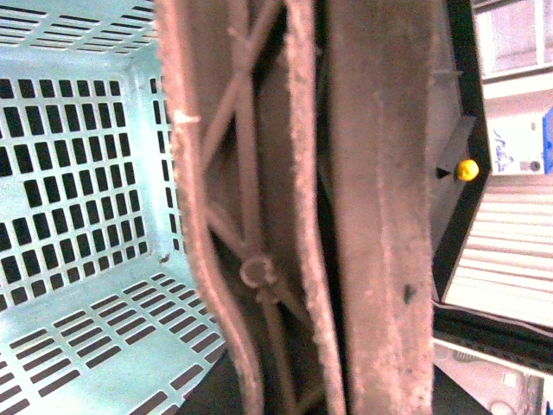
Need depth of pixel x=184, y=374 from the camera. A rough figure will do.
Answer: 23cm
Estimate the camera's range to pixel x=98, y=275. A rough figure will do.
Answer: 30cm
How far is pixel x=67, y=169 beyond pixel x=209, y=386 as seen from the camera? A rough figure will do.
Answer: 22cm
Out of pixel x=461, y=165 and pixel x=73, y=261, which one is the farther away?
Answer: pixel x=461, y=165
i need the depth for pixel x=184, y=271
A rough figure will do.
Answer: 34cm
